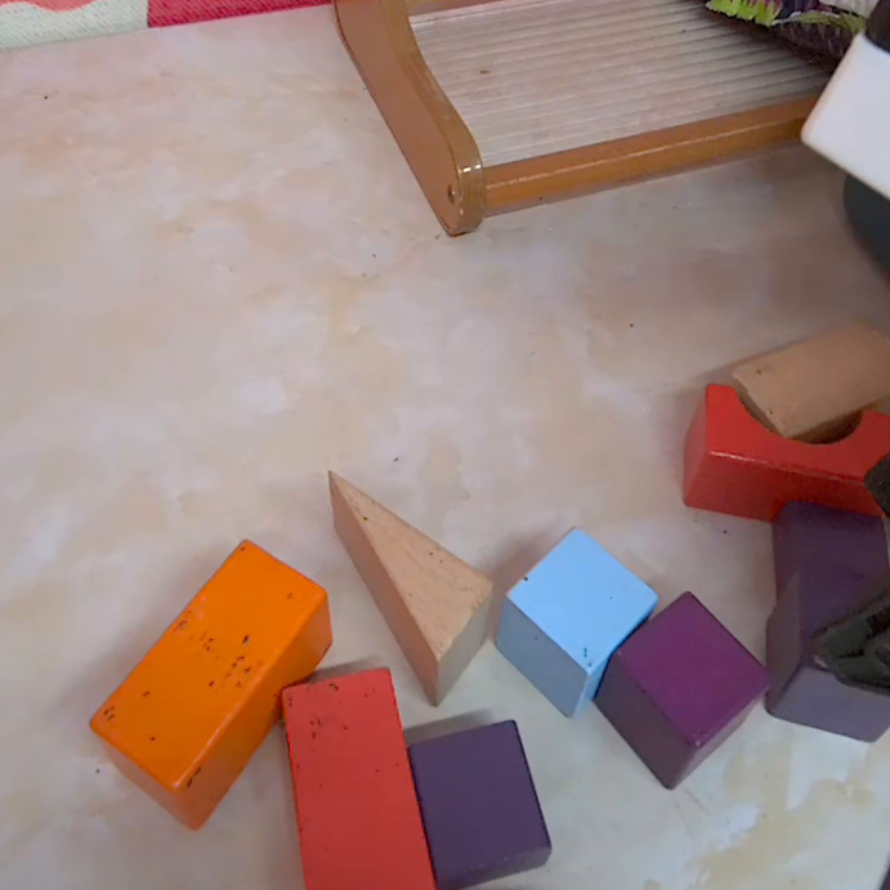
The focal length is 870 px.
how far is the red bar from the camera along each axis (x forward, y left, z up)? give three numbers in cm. (20.8, 1.6, -9.4)
